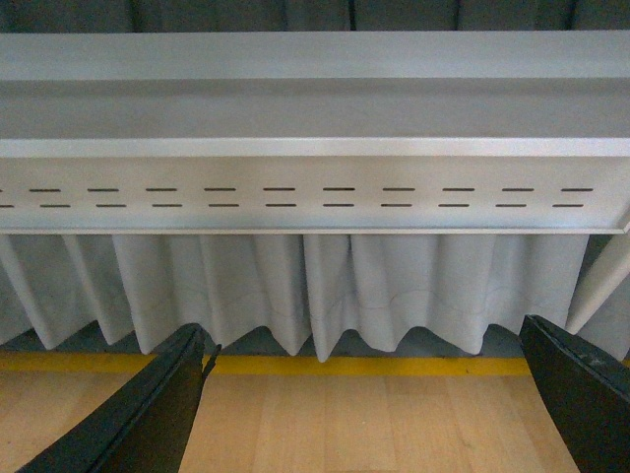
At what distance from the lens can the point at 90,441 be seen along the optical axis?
6.3cm

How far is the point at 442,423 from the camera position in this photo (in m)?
0.72

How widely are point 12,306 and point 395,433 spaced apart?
80.0 cm

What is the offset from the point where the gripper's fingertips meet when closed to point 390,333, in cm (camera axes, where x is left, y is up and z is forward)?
(-13.3, -15.2, 63.9)

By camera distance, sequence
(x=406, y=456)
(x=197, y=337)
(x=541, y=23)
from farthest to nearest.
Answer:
(x=406, y=456), (x=541, y=23), (x=197, y=337)

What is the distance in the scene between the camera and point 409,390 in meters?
0.78

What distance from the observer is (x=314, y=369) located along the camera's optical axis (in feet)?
2.73

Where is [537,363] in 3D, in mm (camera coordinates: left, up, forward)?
(-53, -29, 92)

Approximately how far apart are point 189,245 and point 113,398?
68.8cm

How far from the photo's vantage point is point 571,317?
2.329ft

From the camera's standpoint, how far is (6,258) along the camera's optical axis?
0.69 metres

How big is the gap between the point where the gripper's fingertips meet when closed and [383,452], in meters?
0.68

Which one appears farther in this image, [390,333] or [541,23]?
[390,333]

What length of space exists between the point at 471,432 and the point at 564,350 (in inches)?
28.96

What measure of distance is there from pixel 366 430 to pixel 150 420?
0.72 meters

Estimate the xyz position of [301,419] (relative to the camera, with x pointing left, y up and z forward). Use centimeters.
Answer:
(2.6, -33.3, 72.9)

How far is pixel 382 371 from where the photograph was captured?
82.2 centimetres

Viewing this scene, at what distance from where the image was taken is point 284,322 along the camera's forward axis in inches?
29.15

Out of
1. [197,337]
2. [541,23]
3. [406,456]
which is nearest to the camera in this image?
[197,337]

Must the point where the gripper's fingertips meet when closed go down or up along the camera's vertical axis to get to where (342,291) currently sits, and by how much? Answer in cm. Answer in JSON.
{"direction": "down", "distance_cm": 7.2}

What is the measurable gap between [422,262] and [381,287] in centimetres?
8.9

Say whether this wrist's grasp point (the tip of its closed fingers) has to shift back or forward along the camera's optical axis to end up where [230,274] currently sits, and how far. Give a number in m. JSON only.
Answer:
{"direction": "forward", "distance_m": 0.644}

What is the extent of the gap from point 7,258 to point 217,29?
548 millimetres

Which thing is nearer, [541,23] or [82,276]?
[541,23]

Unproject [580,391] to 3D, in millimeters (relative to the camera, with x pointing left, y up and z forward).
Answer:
(-54, -30, 79)

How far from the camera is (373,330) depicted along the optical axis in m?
0.74

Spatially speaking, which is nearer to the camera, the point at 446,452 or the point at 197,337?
the point at 197,337
